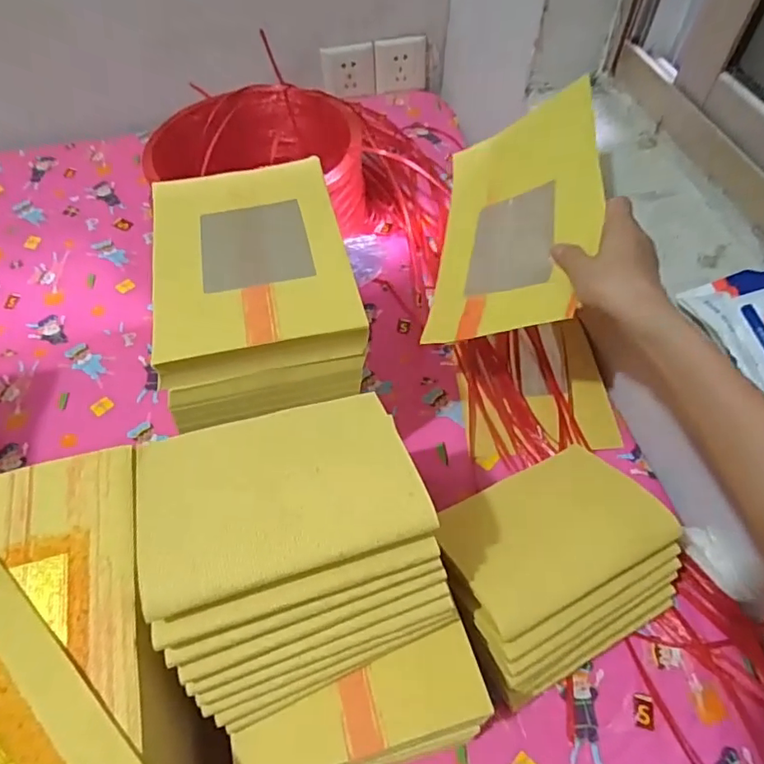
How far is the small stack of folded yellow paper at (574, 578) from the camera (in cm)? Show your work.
Opposite edges: (466, 631), (677, 519)
Real size ≈ 19.3 cm
Size in the image = sqrt((677 - 466)^2 + (631 - 519)^2) = 239 px
Focal length ≈ 530 px
Depth = focal length * real size / size in the image = 530 * 19.3 / 239 = 42.8 cm
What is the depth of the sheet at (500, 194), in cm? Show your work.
Opposite edges: (578, 78), (532, 326)
Real size ≈ 24.2 cm
Size in the image = sqrt((578 - 532)^2 + (326 - 78)^2) = 252 px
Depth = focal length * real size / size in the image = 530 * 24.2 / 252 = 50.9 cm
